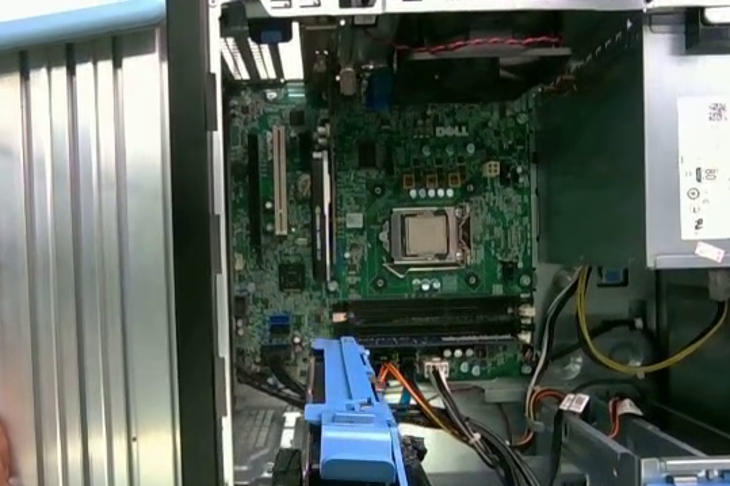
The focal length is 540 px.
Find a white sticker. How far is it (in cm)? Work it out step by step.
Pixel: (714, 122)
Endpoints: (713, 96), (713, 238)
Apparent size = 238 − 96 = 142 px
Actual size ≈ 7.8 cm
Distance = focal length × actual size ÷ apparent size = 540 × 7.8 ÷ 142 = 29.7 cm
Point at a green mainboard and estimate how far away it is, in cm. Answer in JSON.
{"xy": [438, 156], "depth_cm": 43.2}
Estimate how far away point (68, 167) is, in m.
0.453
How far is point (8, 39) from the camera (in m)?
0.421
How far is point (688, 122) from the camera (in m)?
0.291
